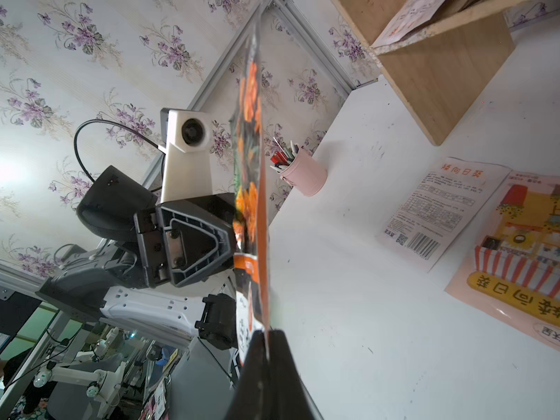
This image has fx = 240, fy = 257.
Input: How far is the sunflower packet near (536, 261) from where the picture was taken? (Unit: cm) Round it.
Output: 28
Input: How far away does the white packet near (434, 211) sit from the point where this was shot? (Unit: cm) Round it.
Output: 39
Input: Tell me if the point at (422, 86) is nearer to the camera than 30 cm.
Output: No
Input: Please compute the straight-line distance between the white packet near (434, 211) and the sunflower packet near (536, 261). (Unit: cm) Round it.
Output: 13
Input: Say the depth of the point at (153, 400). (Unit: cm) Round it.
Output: 72
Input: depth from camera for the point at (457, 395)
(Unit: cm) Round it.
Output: 27
